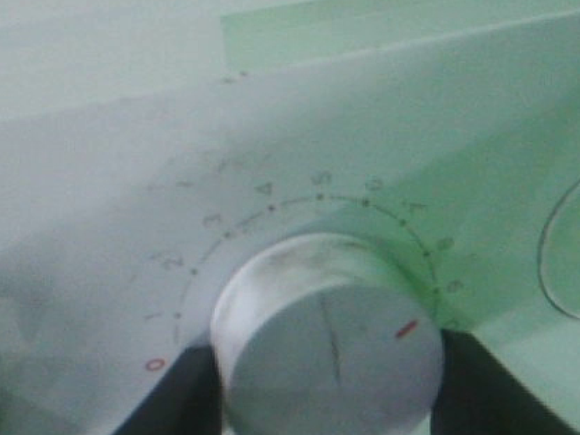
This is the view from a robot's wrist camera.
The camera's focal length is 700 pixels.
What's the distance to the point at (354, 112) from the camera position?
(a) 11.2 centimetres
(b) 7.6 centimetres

(a) 11.2 centimetres

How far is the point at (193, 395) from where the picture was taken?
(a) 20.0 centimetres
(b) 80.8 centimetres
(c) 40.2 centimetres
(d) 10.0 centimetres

(d) 10.0 centimetres

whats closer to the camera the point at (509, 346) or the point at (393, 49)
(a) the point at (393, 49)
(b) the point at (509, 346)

(a) the point at (393, 49)

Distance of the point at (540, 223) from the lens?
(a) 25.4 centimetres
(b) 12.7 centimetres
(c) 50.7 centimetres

(b) 12.7 centimetres

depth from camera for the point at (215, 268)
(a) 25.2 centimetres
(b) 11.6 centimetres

(b) 11.6 centimetres

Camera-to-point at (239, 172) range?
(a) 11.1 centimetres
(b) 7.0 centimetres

(a) 11.1 centimetres

